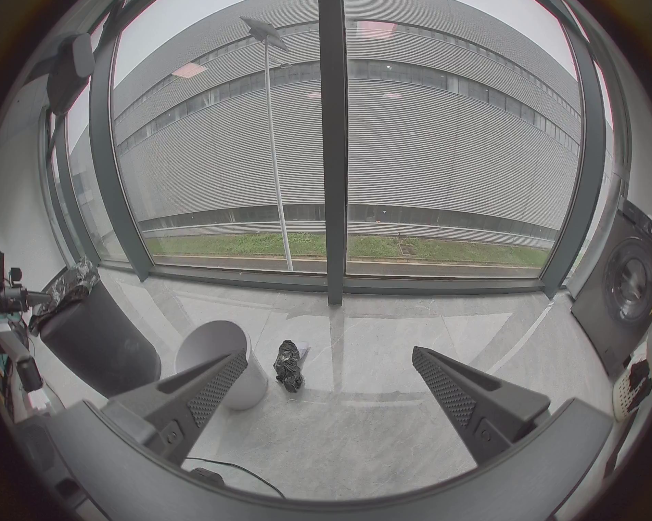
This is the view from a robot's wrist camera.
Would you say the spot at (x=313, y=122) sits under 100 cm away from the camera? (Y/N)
Y
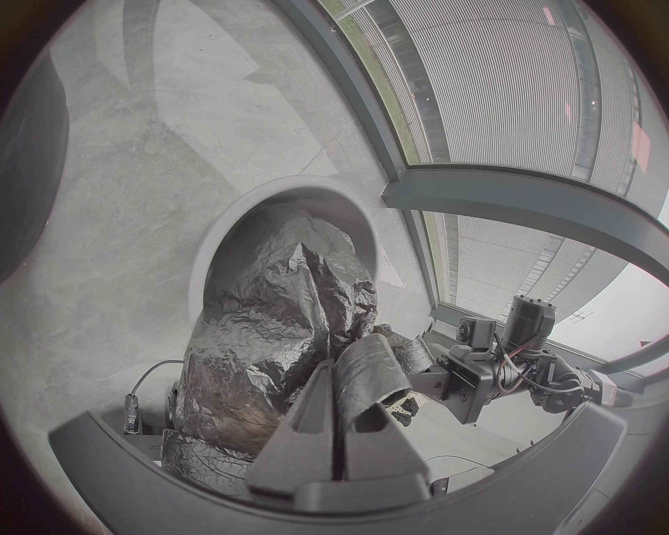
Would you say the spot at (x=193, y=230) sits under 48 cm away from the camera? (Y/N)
Y
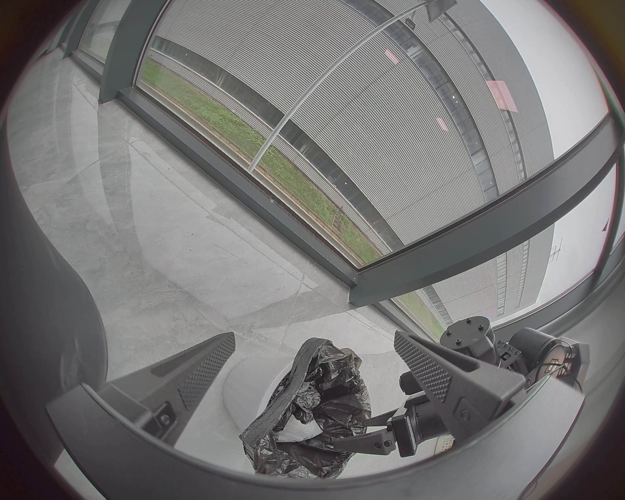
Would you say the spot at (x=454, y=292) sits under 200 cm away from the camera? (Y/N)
Y
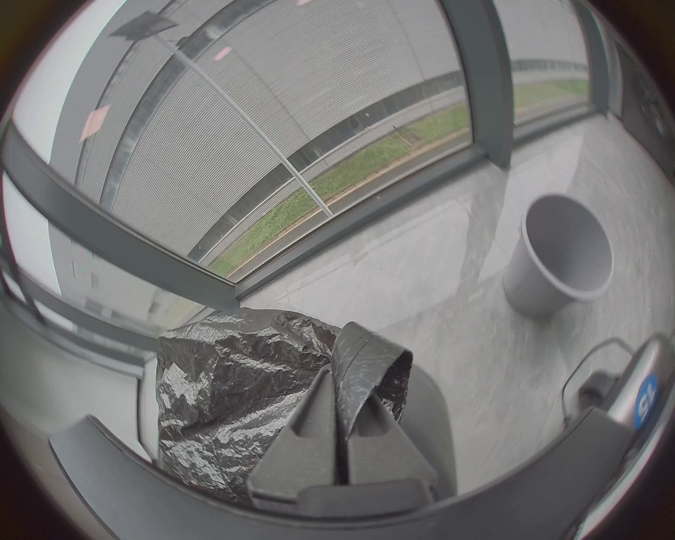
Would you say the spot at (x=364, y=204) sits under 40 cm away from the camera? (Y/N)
N
